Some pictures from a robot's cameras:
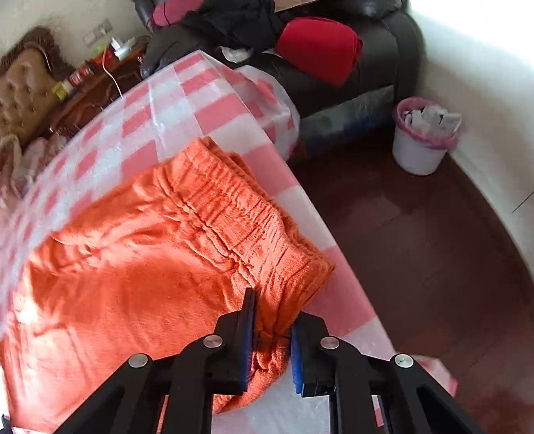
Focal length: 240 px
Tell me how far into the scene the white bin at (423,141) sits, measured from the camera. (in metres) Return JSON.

{"answer_m": 0.643}

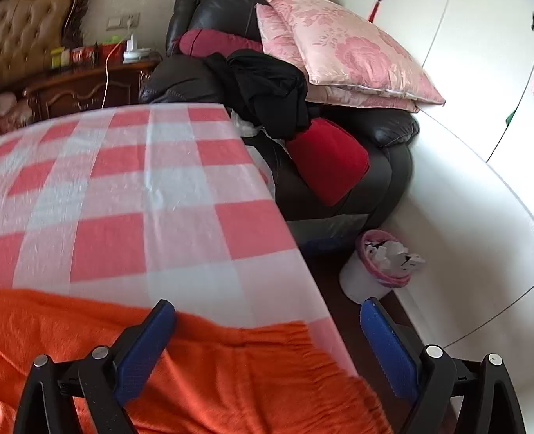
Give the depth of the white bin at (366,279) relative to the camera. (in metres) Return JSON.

{"answer_m": 0.789}

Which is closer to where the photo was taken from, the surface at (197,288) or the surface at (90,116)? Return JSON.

{"answer": "surface at (197,288)"}

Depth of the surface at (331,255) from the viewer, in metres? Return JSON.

{"answer_m": 1.014}

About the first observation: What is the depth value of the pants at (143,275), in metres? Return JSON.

{"answer_m": 0.165}

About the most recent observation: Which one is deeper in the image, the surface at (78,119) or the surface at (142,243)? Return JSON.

{"answer": "surface at (78,119)"}

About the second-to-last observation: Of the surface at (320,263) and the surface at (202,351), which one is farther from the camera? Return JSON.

{"answer": "surface at (320,263)"}

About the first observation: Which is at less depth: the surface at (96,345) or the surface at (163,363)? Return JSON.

{"answer": "surface at (163,363)"}

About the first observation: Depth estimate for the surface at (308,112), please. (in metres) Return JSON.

{"answer_m": 0.662}

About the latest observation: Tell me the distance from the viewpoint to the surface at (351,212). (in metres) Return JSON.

{"answer_m": 0.750}

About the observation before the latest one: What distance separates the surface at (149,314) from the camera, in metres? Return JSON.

{"answer_m": 0.151}

